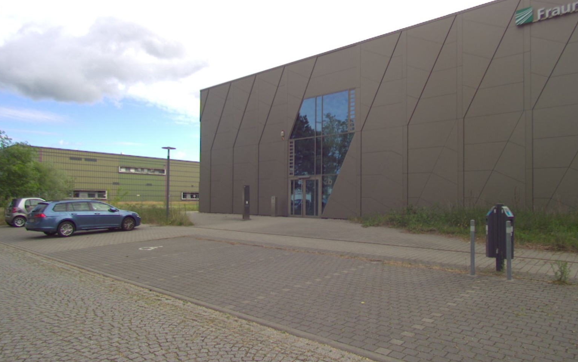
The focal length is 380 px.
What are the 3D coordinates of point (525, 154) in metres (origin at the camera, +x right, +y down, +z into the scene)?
(10.00, -1.07, 15.84)

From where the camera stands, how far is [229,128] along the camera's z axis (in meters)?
28.7

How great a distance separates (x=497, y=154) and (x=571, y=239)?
692cm

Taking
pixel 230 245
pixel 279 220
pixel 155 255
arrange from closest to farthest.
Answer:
pixel 155 255 < pixel 230 245 < pixel 279 220

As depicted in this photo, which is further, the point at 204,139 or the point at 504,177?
the point at 204,139

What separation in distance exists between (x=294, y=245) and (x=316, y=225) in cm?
741

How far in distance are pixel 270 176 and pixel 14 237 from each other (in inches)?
567

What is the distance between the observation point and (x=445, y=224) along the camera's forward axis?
1515 cm

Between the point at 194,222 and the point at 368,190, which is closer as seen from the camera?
the point at 368,190

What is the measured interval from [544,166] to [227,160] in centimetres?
2025

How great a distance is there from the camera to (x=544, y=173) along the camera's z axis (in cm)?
1541

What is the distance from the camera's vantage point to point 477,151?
1711cm

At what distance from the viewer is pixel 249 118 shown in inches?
1078

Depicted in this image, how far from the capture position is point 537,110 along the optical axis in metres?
15.7

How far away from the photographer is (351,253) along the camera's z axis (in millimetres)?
10367

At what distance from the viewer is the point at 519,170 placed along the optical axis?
15979 millimetres

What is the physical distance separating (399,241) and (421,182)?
6716 mm

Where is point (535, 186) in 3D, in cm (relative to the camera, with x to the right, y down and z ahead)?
(1026, 23, 1558)

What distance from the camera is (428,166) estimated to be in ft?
60.9

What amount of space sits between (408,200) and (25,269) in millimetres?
16081

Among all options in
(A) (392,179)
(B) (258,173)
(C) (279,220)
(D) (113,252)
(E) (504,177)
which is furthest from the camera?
(B) (258,173)

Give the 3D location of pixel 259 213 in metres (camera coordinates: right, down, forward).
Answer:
(-2.09, 2.23, 26.41)

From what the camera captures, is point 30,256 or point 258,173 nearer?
point 30,256
